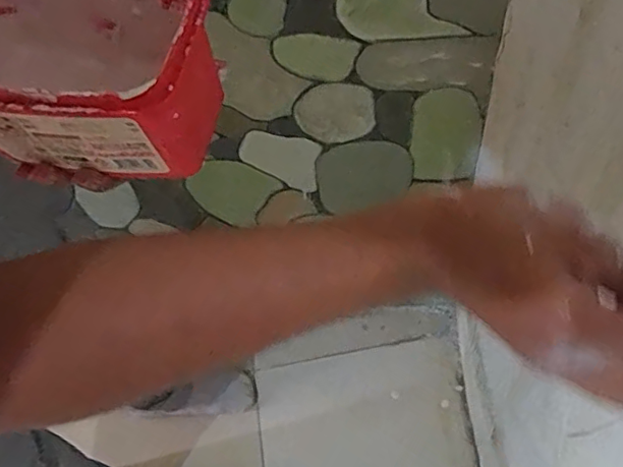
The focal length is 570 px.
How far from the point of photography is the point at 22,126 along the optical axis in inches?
13.04

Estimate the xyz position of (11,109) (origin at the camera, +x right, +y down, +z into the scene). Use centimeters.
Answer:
(-15.3, -6.4, 30.8)

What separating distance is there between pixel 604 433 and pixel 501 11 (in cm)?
47.7

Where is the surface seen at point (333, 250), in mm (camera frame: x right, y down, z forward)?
(11, 8, 260)

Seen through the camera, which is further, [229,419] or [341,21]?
[229,419]

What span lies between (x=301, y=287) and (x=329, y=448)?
39.04 inches

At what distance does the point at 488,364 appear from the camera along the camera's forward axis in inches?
35.68

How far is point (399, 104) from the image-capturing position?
0.789 metres

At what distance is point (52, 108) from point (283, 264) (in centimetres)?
14.6

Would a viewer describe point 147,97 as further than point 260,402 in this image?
No

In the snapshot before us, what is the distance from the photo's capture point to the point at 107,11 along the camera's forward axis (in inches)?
14.46

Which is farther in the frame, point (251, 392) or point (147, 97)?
point (251, 392)

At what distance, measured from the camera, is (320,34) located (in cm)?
69.9

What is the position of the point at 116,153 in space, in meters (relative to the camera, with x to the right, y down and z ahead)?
(-0.112, -0.047, 0.344)

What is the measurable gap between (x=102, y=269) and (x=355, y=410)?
0.997m

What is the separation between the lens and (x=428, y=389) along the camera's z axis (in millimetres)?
1168

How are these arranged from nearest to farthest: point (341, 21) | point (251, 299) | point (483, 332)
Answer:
1. point (251, 299)
2. point (341, 21)
3. point (483, 332)

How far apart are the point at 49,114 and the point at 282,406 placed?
100.6 centimetres

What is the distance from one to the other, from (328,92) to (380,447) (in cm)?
73.1

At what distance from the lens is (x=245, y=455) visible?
1205mm

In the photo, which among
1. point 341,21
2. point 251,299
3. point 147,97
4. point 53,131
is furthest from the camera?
point 341,21

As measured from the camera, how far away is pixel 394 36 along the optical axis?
2.286ft

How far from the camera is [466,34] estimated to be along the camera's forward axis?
0.694m
